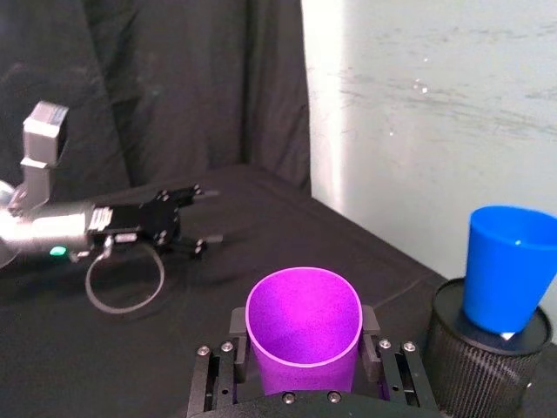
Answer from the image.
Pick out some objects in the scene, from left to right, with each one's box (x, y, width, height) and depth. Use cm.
- black mesh container: [424, 279, 128, 139], 25.8 cm
- blue cup: [463, 206, 94, 128], 22.1 cm

